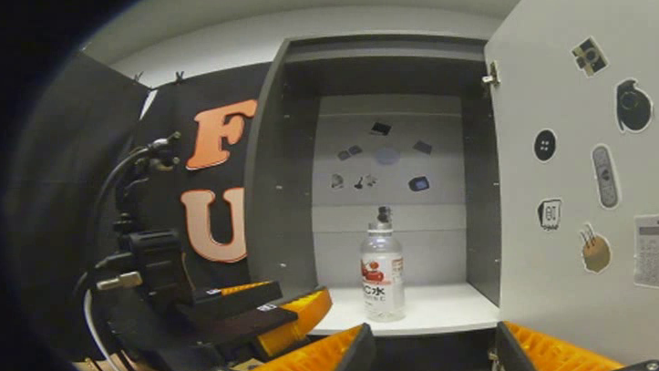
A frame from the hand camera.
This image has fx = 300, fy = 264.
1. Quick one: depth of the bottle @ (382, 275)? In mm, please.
448
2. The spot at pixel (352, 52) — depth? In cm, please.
51.2
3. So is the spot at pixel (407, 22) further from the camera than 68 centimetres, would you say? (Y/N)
Y.
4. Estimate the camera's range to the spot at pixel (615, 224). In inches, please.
4.8
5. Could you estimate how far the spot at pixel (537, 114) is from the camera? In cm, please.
25.4
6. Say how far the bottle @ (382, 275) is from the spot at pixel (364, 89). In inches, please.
21.3
